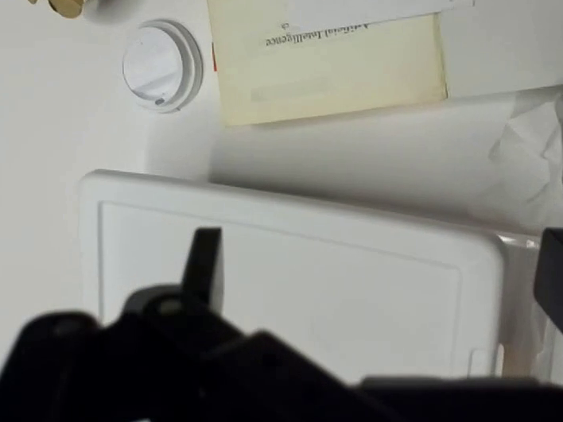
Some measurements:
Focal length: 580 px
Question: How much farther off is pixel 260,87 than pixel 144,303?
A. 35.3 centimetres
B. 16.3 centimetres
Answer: A.

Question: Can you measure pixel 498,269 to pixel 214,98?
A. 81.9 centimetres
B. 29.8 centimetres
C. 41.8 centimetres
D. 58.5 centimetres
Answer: B.

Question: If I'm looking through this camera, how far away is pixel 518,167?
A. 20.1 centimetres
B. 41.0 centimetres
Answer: B.

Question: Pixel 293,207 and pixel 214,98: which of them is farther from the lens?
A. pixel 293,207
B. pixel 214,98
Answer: B.

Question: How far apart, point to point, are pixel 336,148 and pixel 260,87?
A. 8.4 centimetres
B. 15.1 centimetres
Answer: A.

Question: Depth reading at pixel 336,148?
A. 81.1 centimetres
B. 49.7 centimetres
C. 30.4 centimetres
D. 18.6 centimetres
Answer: B.

